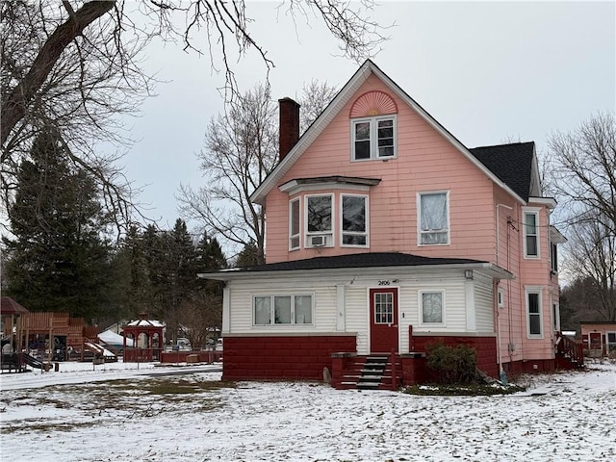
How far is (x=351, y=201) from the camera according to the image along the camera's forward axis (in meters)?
23.4

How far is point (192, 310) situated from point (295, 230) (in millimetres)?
29912

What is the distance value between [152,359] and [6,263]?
14.1 meters

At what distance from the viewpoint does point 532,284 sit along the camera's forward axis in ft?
87.9

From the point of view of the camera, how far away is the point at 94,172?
10172mm

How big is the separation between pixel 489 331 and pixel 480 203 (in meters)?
4.02

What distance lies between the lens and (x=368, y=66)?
2355cm

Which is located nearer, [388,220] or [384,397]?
[384,397]

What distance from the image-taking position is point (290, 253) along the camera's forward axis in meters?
24.2

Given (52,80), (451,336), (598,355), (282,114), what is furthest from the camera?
(598,355)

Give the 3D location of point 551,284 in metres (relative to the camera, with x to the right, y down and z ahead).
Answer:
(10.04, 2.21, 28.95)

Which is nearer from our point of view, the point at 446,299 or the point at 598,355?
the point at 446,299

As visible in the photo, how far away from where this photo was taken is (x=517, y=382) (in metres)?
21.7

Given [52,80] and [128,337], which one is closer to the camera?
[52,80]

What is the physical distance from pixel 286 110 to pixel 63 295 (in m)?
29.8

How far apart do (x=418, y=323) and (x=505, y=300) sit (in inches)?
218

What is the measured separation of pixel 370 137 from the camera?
24.0m

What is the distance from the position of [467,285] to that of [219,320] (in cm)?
3661

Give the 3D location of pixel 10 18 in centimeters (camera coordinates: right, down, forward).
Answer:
(-410, -292, 964)

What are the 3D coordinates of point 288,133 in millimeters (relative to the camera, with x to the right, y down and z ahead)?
(-749, -3710, 26609)

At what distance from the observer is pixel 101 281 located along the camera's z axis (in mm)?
51688

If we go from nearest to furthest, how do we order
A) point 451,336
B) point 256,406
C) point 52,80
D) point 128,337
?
point 52,80 → point 256,406 → point 451,336 → point 128,337

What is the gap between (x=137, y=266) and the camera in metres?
10.2
